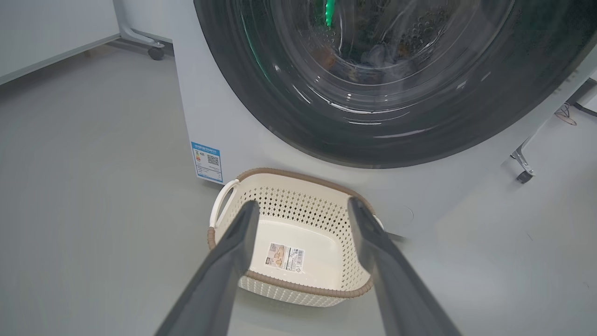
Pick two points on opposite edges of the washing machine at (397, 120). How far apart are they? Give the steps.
Real size ≈ 57.3 cm
Opposite edges: (185, 120), (545, 120)
Size in the image = 545 − 185 = 360 px
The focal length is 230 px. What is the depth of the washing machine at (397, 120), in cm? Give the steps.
Depth = focal length × real size ÷ size in the image = 230 × 57.3 ÷ 360 = 36.6 cm
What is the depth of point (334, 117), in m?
0.360
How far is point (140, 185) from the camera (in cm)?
53.1
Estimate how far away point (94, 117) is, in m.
0.652
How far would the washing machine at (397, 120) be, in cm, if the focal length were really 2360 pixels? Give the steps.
Depth = focal length × real size ÷ size in the image = 2360 × 57.3 ÷ 360 = 375.6 cm
